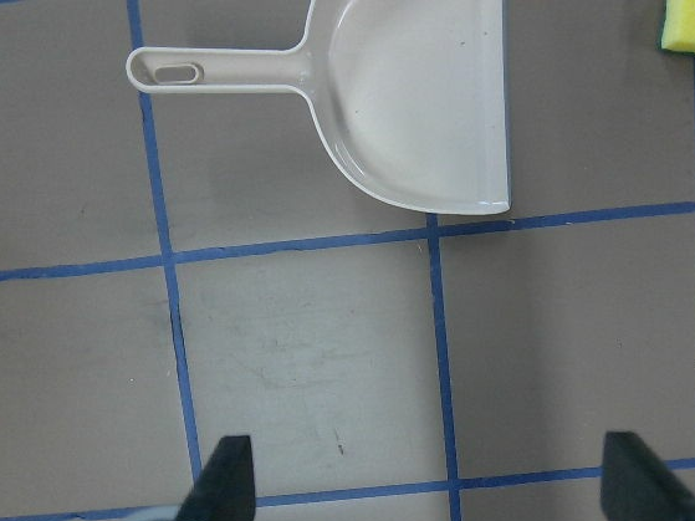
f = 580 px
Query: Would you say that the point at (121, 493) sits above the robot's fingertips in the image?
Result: No.
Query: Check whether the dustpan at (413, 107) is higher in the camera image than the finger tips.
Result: Yes.
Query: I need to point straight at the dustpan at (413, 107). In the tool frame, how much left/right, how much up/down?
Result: Right 0.004 m, up 0.128 m.
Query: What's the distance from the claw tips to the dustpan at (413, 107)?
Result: 0.394 m.
